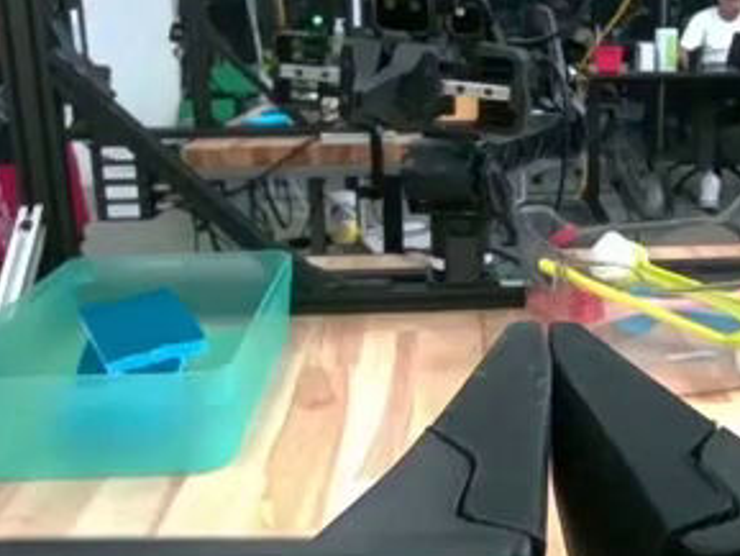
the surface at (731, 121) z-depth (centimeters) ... 407
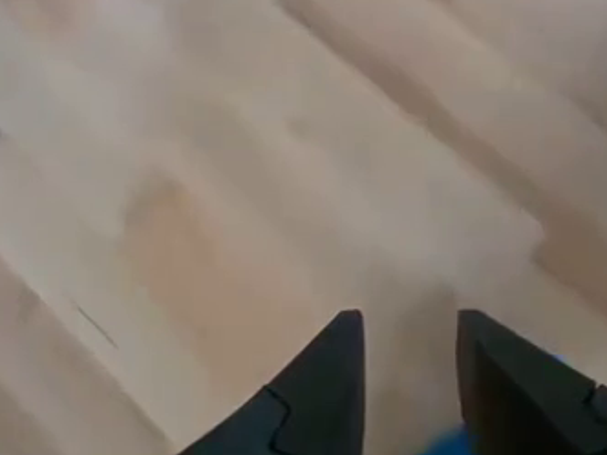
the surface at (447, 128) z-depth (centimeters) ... 24
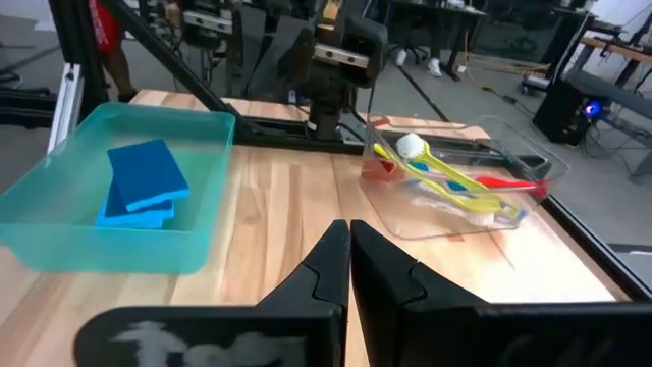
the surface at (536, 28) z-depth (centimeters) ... 440
